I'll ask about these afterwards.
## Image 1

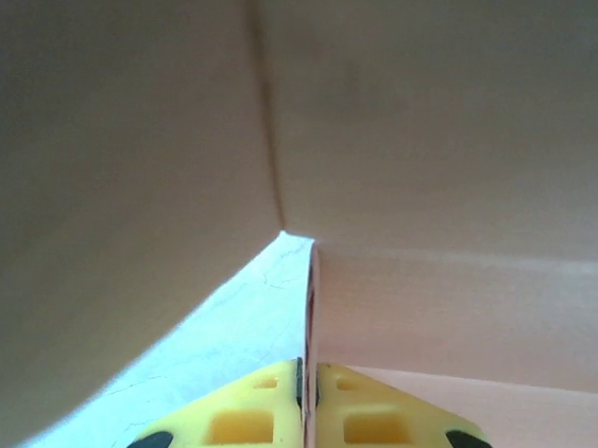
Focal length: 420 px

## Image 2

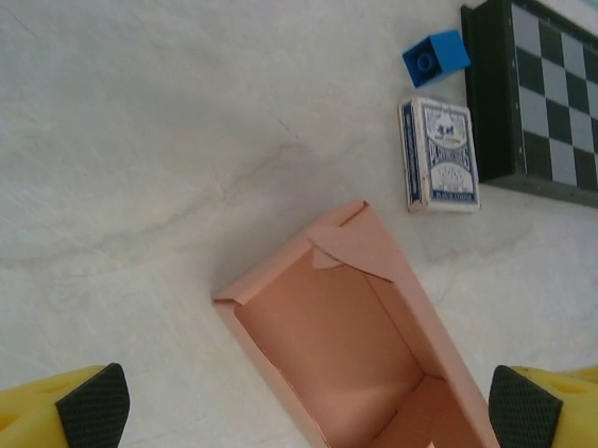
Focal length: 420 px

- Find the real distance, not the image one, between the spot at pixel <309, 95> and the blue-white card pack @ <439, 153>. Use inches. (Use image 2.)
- Approximately 4.5 inches.
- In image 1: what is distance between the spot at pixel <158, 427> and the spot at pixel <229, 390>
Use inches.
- Approximately 0.6 inches.
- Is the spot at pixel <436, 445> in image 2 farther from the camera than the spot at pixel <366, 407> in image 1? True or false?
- True.
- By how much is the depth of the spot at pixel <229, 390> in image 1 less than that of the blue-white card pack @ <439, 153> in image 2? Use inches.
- 10.0 inches.
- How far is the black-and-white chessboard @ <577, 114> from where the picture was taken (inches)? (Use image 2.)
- Approximately 16.0 inches.
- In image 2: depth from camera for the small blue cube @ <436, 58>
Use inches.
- Approximately 13.2 inches.
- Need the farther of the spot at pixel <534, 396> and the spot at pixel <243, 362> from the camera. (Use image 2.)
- The spot at pixel <243, 362>.
